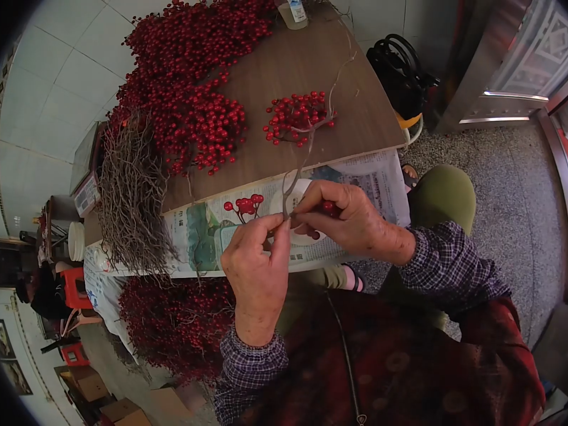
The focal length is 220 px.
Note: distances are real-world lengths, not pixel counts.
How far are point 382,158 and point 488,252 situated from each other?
2.508ft

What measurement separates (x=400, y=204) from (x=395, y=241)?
0.118 meters

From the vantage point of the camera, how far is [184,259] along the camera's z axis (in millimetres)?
459

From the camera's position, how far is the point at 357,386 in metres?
0.196

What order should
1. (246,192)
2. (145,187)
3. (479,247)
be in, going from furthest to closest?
(479,247), (145,187), (246,192)

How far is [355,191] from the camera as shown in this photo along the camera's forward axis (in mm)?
226

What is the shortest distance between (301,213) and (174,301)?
28.90 inches

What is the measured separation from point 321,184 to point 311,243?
0.524 feet

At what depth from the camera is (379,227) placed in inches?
9.01

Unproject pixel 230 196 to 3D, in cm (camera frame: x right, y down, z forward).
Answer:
(-10.9, -3.3, 43.5)

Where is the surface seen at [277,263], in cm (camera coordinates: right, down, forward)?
(-0.7, 5.4, 23.0)

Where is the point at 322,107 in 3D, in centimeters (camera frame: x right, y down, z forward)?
(6.7, -19.1, 35.7)

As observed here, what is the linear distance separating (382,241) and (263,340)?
0.184 meters

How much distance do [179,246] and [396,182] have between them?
475 mm

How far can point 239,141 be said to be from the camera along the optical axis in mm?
417

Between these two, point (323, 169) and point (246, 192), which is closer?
point (323, 169)

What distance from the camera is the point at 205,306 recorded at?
580 mm

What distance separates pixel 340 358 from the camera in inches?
9.99

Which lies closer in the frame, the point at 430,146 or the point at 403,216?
the point at 403,216

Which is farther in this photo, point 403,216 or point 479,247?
point 479,247

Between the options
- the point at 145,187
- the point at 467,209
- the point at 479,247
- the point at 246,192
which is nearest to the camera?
the point at 467,209

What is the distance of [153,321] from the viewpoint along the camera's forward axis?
27.64 inches

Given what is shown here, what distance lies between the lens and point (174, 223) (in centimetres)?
48.1
